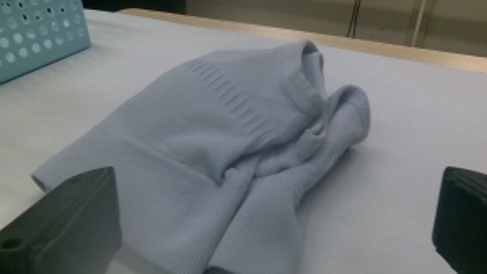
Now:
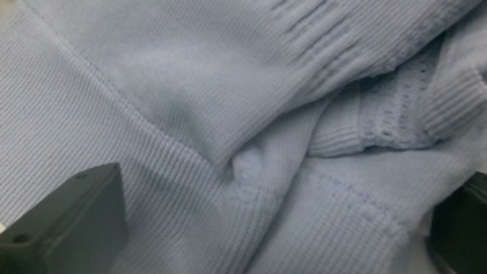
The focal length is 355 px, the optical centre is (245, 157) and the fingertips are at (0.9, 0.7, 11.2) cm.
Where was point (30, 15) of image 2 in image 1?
[109, 128]
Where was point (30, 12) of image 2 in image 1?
[108, 127]
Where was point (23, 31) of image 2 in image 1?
[105, 135]
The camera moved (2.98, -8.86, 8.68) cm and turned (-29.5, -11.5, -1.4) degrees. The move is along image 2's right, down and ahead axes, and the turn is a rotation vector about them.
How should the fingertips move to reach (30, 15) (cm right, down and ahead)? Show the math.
In image 1: (109, 128)
Lens distortion: small
Corrected for the turn = (109, 128) rotated by (29.5, 11.5, 1.4) degrees = (172, -79)
Disparity in x = 172 − 30 = 142 px
Pixels from centre = 172 − 245 = -73 px
Depth = (focal length × move right − pixels from centre × move ahead) ÷ disparity = (355 × 2.98 − (-73) × 8.68) ÷ 142 = (1057.9 − (-633.64)) ÷ 142 = 1691.54 ÷ 142 = 11.9 cm
Right of the camera = (x − centre x) × depth ÷ focal length = (30 − 245) × 11.9 ÷ 355 = -7.2 cm
Down from the camera = (y − centre y) × depth ÷ focal length = (15 − 157) × 11.9 ÷ 355 = -4.8 cm
Offset = (right, down, depth) − fingertips = (-7.2, -4.8, 11.9) − (0.9, 0.7, 11.2) = (-8.1, -5.5, 0.7) cm
Between the fingers? no
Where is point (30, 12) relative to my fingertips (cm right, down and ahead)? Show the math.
In image 1: (108, 127)
Lens distortion: small
Corrected for the turn = (108, 127) rotated by (29.5, 11.5, 1.4) degrees = (171, -80)
Disparity in x = 171 − 30 = 141 px
Pixels from centre = 171 − 245 = -74 px
Depth = (focal length × move right − pixels from centre × move ahead) ÷ disparity = (355 × 2.98 − (-74) × 8.68) ÷ 141 = (1057.9 − (-642.32)) ÷ 141 = 1700.22 ÷ 141 = 12.1 cm
Right of the camera = (x − centre x) × depth ÷ focal length = (30 − 245) × 12.1 ÷ 355 = -7.3 cm
Down from the camera = (y − centre y) × depth ÷ focal length = (12 − 157) × 12.1 ÷ 355 = -4.9 cm
Offset = (right, down, depth) − fingertips = (-7.3, -4.9, 12.1) − (0.9, 0.7, 11.2) = (-8.2, -5.6, 0.9) cm
Between the fingers? no
